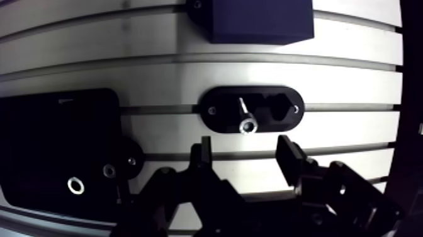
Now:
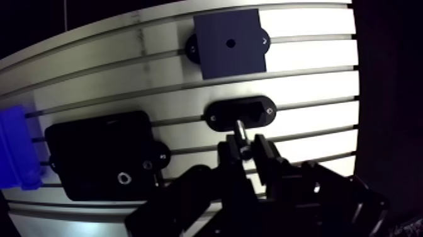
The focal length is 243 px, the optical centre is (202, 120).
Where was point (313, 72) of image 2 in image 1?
[351, 66]
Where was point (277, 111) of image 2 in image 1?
[305, 112]
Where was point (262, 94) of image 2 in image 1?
[286, 85]
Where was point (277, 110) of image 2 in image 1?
[305, 111]
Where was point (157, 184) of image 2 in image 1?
[119, 201]
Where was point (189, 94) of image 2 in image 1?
[182, 71]
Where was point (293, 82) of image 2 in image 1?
[328, 74]
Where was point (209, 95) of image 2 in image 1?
[210, 76]
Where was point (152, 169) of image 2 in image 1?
[115, 178]
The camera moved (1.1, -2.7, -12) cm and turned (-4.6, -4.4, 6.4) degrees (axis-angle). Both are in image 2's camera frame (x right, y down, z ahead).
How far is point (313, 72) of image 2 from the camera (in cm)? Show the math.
Same point in image 1: (351, 66)
Lens distortion: too large to triangulate
Estimated depth ≈ 33.6 cm
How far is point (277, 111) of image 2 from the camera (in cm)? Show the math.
Same point in image 1: (305, 112)
Lens distortion: too large to triangulate
Estimated depth ≈ 35.1 cm
